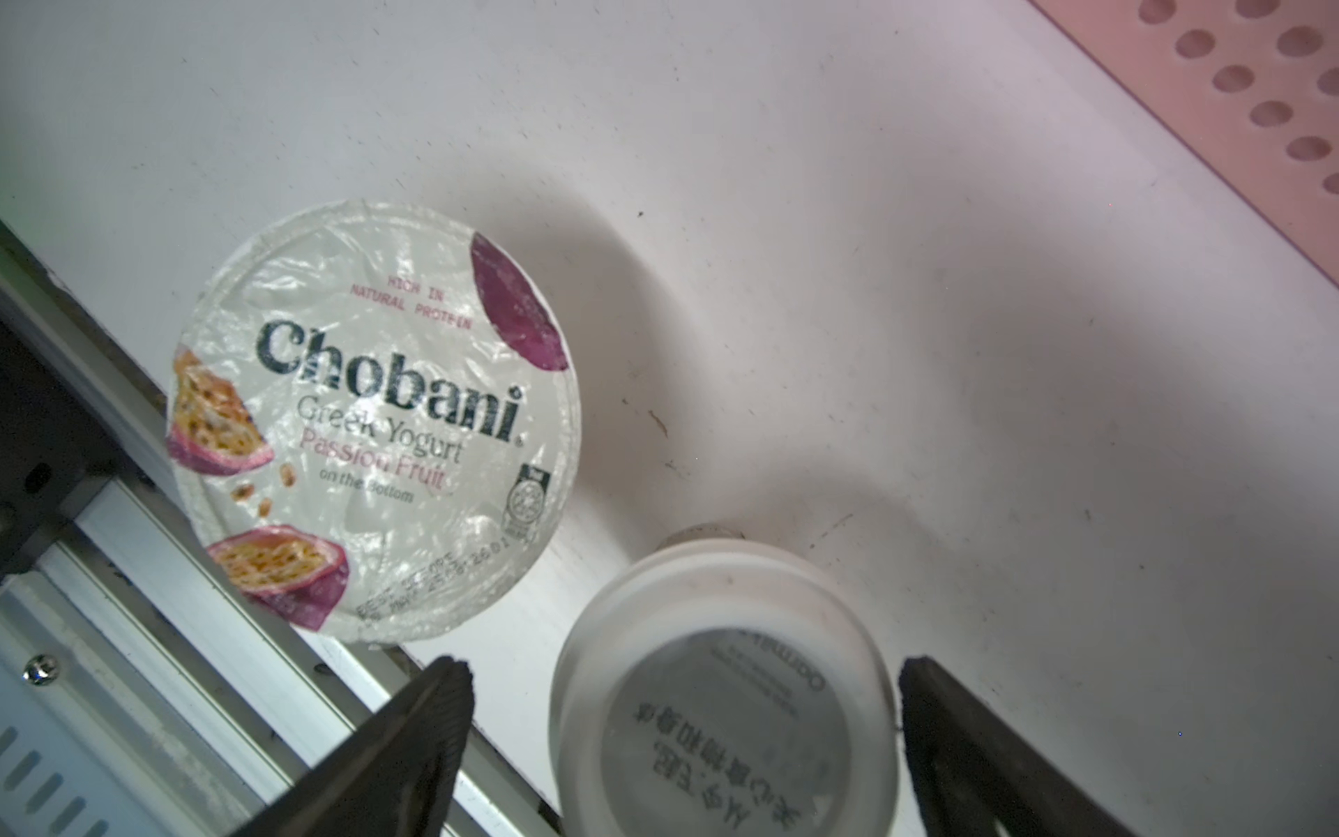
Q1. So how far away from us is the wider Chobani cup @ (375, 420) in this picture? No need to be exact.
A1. 11 centimeters

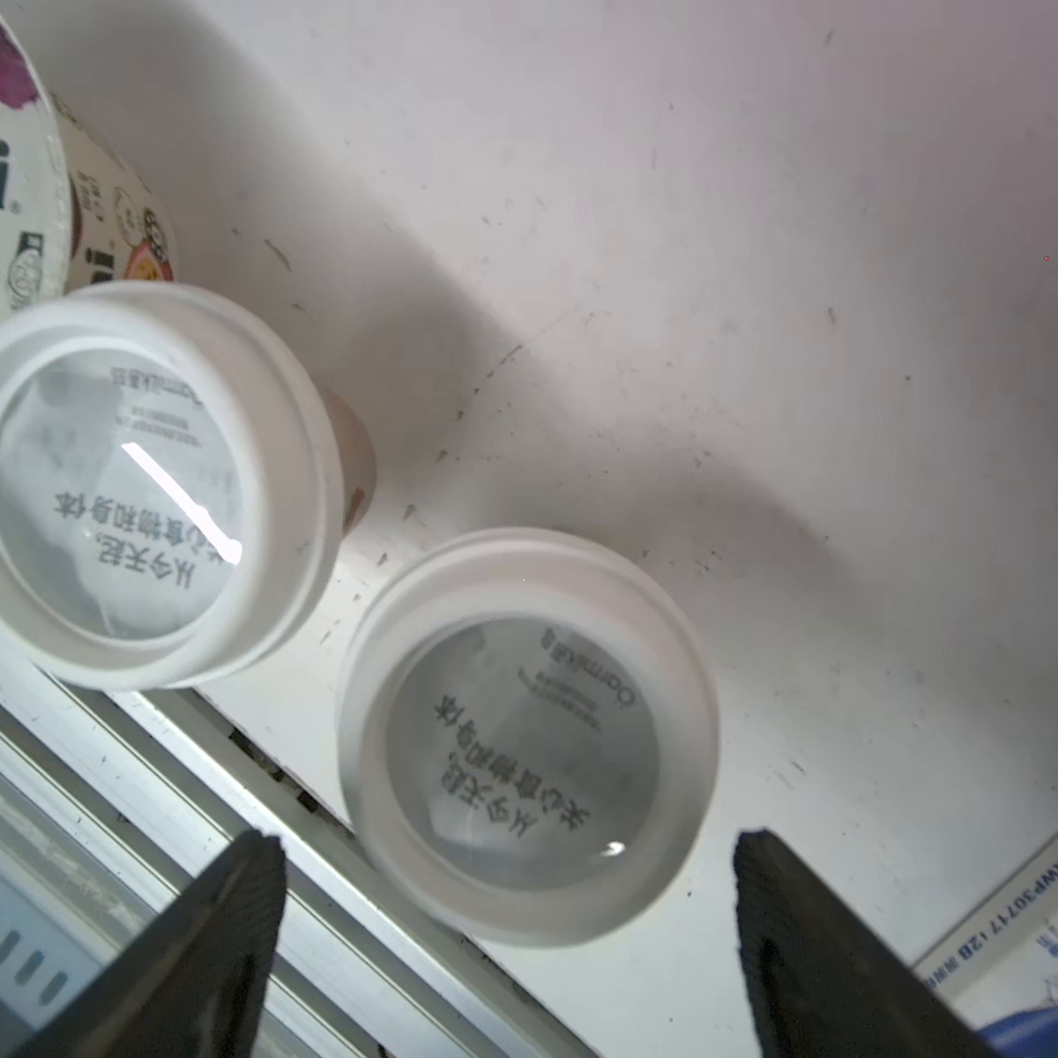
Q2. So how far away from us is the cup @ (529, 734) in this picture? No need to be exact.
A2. 11 centimeters

